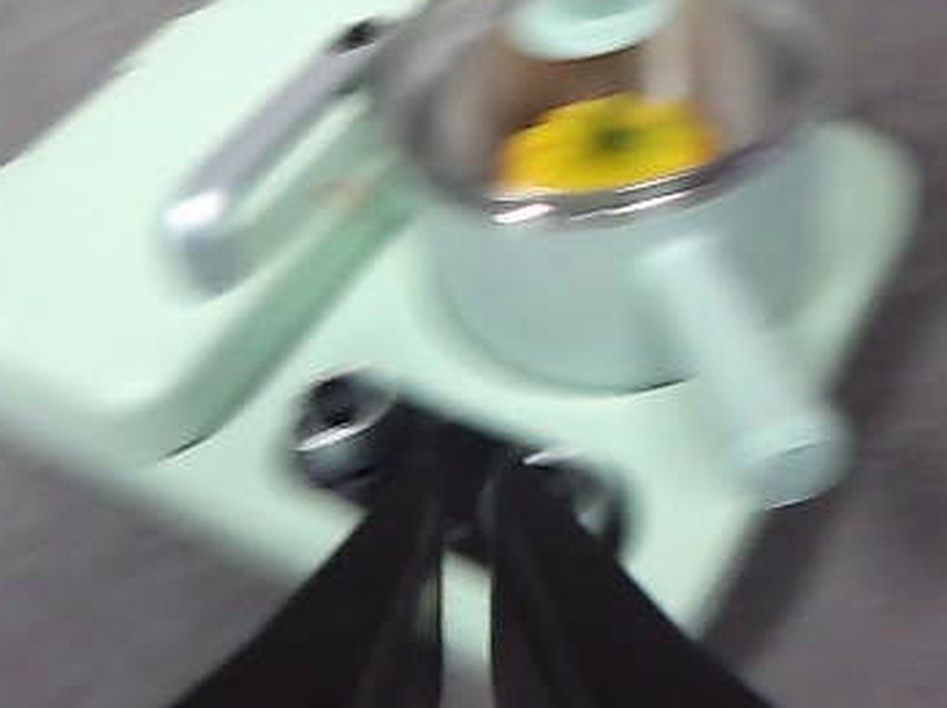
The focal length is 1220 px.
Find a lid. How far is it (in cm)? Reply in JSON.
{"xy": [617, 66], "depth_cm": 42.3}
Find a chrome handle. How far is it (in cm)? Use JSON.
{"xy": [202, 229], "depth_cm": 44.2}
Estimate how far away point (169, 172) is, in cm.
51.1
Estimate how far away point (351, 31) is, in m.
0.501
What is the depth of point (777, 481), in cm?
32.7
